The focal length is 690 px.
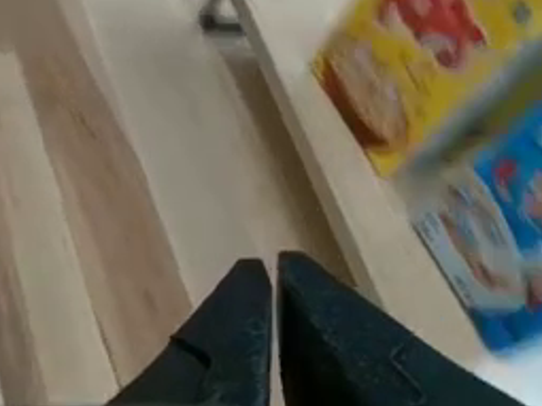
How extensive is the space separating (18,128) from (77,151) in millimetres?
31

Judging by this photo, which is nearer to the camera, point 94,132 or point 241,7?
point 94,132

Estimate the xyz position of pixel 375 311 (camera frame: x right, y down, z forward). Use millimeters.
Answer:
(12, 13, 84)

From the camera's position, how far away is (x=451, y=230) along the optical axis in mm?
313

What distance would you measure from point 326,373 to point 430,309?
24.3 centimetres

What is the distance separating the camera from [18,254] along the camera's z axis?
0.29 metres

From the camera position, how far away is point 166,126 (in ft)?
1.19

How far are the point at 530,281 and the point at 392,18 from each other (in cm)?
12.7

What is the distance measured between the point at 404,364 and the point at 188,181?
11.30 inches

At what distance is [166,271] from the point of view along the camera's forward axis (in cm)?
32.0

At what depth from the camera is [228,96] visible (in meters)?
0.39

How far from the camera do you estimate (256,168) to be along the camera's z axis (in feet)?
1.23

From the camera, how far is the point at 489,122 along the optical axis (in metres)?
0.31

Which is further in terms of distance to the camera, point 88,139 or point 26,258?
point 88,139

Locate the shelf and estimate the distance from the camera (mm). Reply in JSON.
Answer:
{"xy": [326, 120], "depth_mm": 348}

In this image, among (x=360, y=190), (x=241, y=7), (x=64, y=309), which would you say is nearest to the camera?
(x=64, y=309)

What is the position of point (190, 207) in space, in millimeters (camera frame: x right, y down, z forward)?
(-41, 2, 343)

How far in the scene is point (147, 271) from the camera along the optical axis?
31.5 centimetres
